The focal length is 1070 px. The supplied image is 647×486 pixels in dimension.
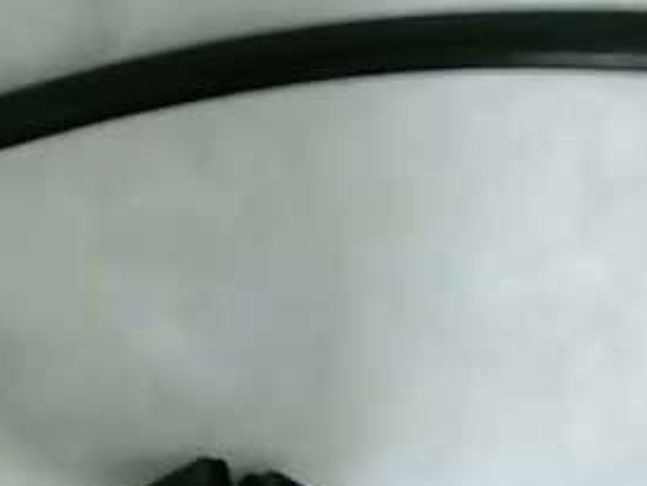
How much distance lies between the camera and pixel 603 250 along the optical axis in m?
0.108

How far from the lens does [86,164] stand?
105mm

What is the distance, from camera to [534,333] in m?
0.112

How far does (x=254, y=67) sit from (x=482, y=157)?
2.3cm

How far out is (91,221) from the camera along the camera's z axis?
0.107 meters

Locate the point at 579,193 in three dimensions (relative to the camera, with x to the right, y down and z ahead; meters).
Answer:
(0.025, -0.005, 0.106)

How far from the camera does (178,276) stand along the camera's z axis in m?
0.109

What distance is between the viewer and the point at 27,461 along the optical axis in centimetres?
11.8

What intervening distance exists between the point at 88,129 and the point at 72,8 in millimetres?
11

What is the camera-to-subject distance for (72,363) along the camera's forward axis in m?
0.113

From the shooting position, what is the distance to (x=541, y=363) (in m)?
0.113

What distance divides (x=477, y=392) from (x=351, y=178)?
0.027 metres

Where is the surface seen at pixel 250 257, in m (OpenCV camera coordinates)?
(-0.007, 0.001, 0.109)

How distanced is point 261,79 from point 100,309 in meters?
0.030

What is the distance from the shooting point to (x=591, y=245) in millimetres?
108

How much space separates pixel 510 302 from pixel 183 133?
3.7 cm

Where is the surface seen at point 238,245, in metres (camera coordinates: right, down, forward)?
(-0.009, 0.000, 0.108)

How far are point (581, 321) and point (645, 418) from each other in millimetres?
14
